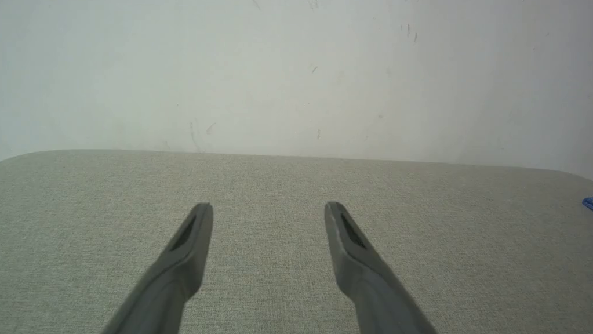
Prompt: Please verify whether the lens is less than 4 cm from the surface at (x=348, y=280).
Response: No

Prompt: Now find how far the surface at (x=510, y=134) is from the surface at (x=509, y=74). (in cm)
Response: Around 15.2 cm

Prompt: For the surface at (x=509, y=74) and the surface at (x=64, y=194), whose distance to the camera is larger?
Response: The surface at (x=509, y=74)

Prompt: What distance separates the surface at (x=115, y=24) from the camera in cm?
Response: Around 46.4 cm

Prompt: Depth to the surface at (x=26, y=113), please. (in cm)
Response: Around 52.1 cm

